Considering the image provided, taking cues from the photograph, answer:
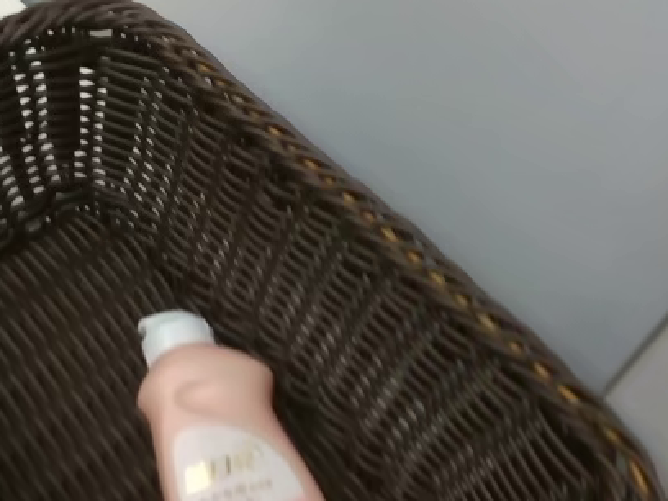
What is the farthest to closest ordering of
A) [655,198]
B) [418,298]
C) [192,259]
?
[192,259] → [418,298] → [655,198]

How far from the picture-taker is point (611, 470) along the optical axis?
12.77 inches

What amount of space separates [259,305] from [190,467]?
0.336 ft

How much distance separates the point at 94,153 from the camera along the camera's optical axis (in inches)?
17.70

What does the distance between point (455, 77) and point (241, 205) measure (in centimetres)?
11.6

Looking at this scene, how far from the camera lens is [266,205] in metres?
0.400

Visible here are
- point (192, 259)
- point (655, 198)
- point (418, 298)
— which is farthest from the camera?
point (192, 259)

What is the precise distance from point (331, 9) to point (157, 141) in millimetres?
104

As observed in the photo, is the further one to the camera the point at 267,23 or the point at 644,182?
the point at 267,23

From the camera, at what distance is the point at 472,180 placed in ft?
1.171

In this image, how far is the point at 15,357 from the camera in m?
0.411

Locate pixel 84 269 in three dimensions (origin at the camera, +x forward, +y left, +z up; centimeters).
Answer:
(44.0, 11.2, -0.8)

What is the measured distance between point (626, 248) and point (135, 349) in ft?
0.690

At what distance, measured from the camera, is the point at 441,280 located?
1.142 ft

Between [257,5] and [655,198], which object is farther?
[257,5]

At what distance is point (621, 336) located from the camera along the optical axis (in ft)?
1.124

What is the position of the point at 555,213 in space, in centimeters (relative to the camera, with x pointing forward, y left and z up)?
(33.3, -7.4, 1.2)

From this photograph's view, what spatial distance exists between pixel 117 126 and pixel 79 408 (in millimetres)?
125

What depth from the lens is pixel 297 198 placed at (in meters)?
0.381

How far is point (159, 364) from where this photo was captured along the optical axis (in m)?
0.379

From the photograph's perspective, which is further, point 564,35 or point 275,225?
point 275,225

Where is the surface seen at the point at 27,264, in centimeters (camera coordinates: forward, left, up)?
(43.6, 13.7, -0.6)

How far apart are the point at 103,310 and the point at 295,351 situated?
87mm
